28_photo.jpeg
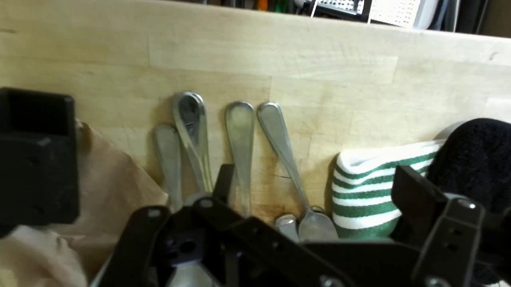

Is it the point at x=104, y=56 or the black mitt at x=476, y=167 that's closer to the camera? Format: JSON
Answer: {"estimate": "point at x=104, y=56"}
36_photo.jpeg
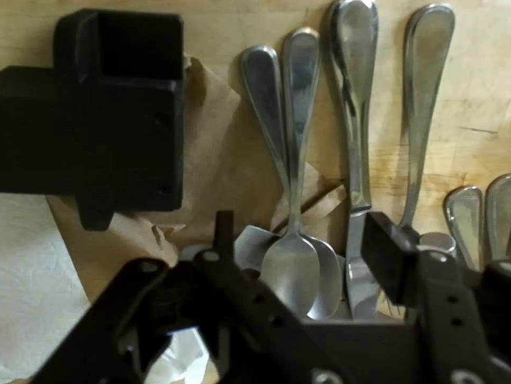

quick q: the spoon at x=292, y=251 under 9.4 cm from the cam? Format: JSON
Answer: {"estimate": false}
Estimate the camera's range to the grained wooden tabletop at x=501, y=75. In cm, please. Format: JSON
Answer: {"estimate_cm": 21.7}
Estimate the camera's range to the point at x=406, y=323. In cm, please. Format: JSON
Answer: {"estimate_cm": 10.1}
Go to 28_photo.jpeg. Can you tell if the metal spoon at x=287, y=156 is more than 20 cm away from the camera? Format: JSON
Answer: {"estimate": true}
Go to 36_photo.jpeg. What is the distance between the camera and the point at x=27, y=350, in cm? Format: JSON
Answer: {"estimate_cm": 26.1}
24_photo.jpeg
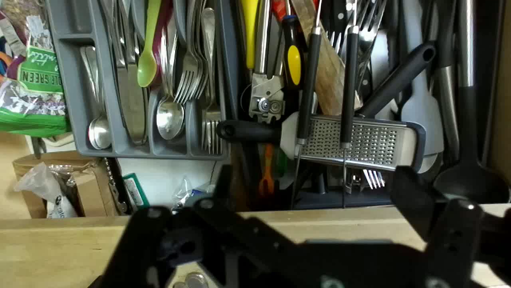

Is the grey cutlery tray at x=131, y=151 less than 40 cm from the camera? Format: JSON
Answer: {"estimate": false}
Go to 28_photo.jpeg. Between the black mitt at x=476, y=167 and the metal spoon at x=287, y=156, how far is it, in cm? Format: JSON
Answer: {"estimate_cm": 16.4}
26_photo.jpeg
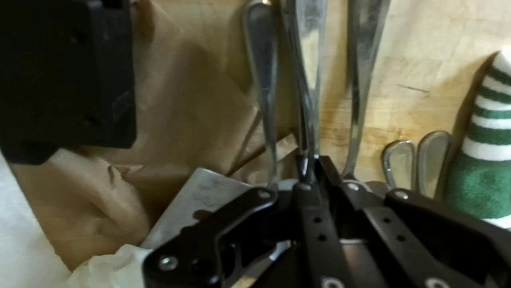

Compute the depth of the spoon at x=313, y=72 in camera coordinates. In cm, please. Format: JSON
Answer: {"estimate_cm": 15.7}
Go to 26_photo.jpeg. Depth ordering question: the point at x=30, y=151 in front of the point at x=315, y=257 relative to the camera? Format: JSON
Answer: {"estimate": false}
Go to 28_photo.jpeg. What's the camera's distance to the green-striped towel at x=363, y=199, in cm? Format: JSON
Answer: {"estimate_cm": 26.1}
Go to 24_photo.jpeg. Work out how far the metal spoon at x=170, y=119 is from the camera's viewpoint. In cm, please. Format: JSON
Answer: {"estimate_cm": 45.0}
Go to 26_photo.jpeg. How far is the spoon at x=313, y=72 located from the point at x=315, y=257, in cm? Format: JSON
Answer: {"estimate_cm": 10.6}
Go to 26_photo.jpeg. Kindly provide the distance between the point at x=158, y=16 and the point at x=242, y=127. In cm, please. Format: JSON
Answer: {"estimate_cm": 7.3}
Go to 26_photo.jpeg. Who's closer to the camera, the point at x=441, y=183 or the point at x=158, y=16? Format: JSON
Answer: {"estimate": "point at x=158, y=16"}
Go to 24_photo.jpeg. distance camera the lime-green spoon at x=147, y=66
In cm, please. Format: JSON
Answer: {"estimate_cm": 44.2}
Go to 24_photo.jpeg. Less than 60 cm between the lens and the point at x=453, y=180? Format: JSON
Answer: {"estimate": true}
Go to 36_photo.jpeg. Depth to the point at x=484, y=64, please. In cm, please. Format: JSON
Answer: {"estimate_cm": 21.2}
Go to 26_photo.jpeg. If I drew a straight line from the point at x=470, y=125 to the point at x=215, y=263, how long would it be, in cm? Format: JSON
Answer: {"estimate_cm": 19.9}
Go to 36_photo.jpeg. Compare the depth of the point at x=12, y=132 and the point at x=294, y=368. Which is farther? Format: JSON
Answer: {"estimate": "point at x=12, y=132"}
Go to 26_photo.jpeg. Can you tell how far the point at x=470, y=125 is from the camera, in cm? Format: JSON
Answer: {"estimate_cm": 19.9}
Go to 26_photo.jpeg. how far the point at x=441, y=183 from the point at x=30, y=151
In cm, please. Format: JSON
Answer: {"estimate_cm": 26.6}
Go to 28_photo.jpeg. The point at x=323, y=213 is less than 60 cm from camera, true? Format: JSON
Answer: {"estimate": true}
